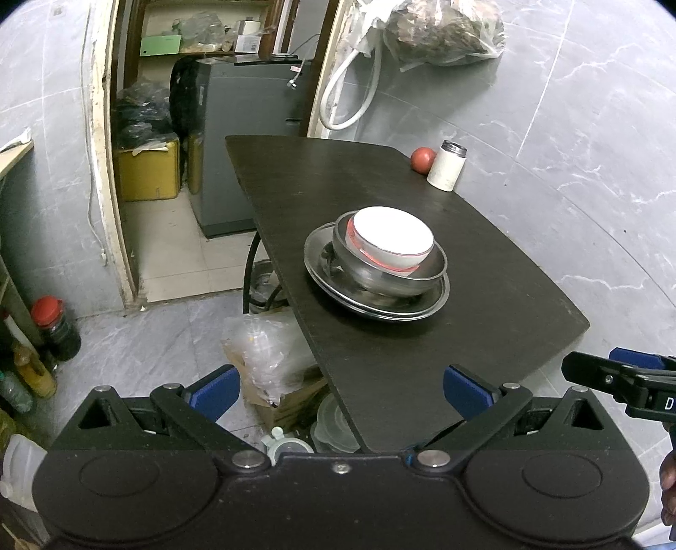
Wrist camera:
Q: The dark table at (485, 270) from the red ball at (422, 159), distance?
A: They're about 14.4 in apart.
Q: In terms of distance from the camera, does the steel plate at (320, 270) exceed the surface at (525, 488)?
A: yes
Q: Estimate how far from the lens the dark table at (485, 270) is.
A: I'd estimate 18.1 in.
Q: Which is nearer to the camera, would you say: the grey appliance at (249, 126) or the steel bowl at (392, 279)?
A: The steel bowl is nearer.
